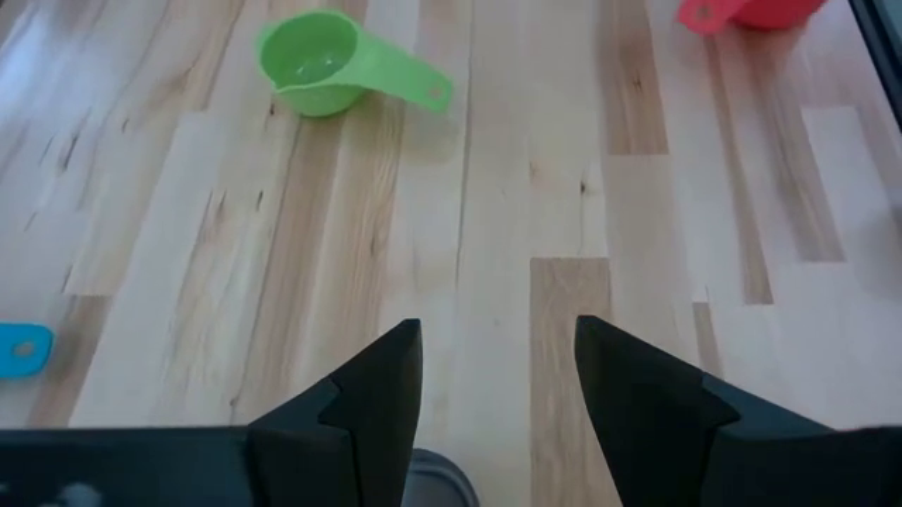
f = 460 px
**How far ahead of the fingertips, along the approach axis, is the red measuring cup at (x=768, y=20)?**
26.3 cm.

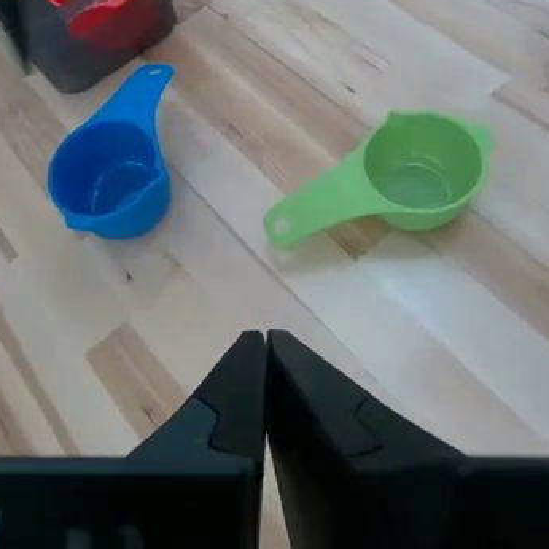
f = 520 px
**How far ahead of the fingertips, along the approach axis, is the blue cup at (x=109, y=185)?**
29.4 cm.

